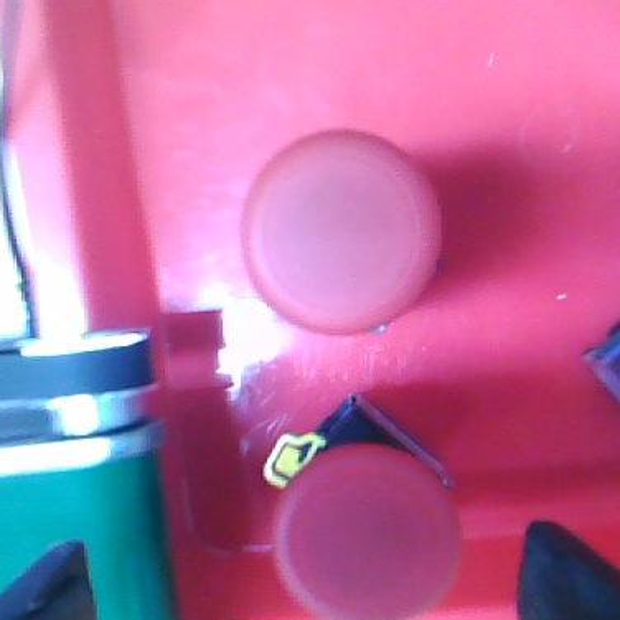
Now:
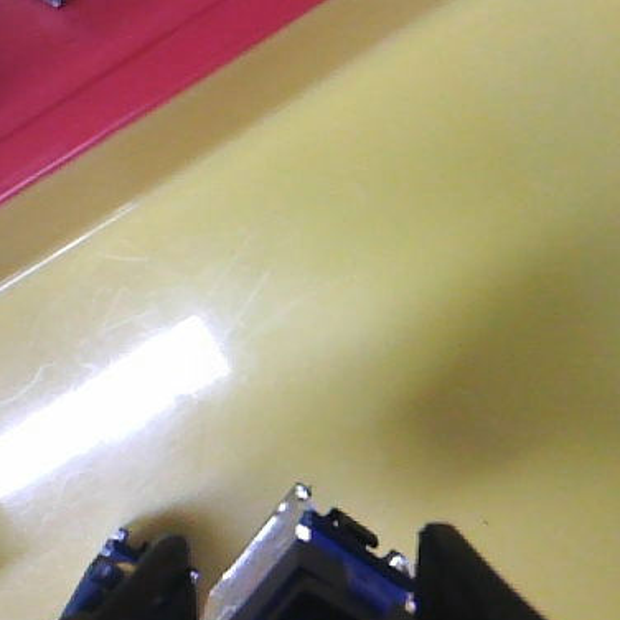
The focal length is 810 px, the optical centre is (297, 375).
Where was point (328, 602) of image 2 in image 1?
moved
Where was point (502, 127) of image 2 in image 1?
out of view
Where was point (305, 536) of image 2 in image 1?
moved
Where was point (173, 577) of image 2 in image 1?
on the gripper
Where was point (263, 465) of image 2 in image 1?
out of view
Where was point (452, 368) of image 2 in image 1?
out of view
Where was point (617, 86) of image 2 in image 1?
out of view
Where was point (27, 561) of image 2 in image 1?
out of view
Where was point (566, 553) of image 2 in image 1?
out of view
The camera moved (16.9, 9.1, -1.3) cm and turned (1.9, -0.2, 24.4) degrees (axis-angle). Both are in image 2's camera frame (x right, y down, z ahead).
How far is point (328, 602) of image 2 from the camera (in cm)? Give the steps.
Match in image 1: it moved, so can't triangulate
Estimated depth ~ 12.2 cm
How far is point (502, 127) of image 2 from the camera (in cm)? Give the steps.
Match in image 1: out of view, so can't triangulate
Estimated depth ~ 24.2 cm
